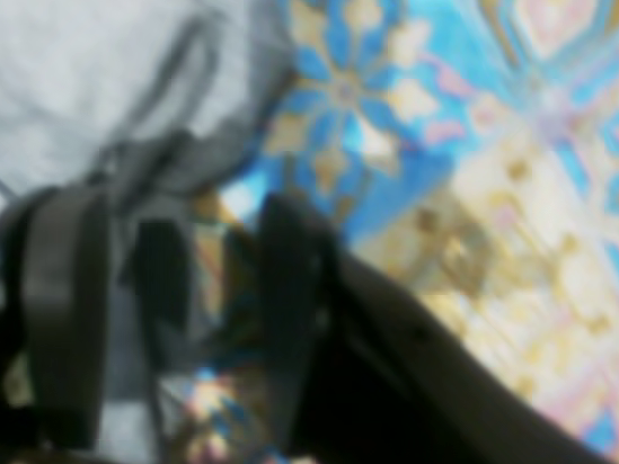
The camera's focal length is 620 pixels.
- Which one's nearer, the spot at pixel x=521, y=258 or the spot at pixel x=187, y=335?
= spot at pixel x=187, y=335
- The spot at pixel x=141, y=259 is how far from the camera? I need it in centimetres.
= 16.6
- Along the optical axis, what's the offset from the spot at pixel x=338, y=315 to the spot at pixel x=606, y=196? I need it in centimetres.
= 14.7
- Camera-to-spot at pixel x=378, y=217 range? I need it in centimetres.
= 21.7
- What's the spatial distance between the spot at pixel x=378, y=217 and the spot at pixel x=338, y=315? I need it in centimetres.
= 12.5
- How far does the camera sit from the spot at pixel x=396, y=5? I need it in centimetres.
= 20.5
- How much distance lies between the spot at pixel x=396, y=5 and the spot at pixel x=141, y=259, point to point? I need it in centimetres.
= 11.2
